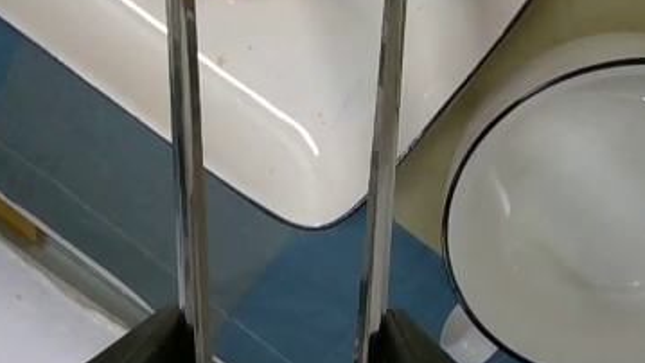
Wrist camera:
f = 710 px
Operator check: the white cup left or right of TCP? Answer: right
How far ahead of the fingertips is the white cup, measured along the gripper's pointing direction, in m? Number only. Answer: 0.080
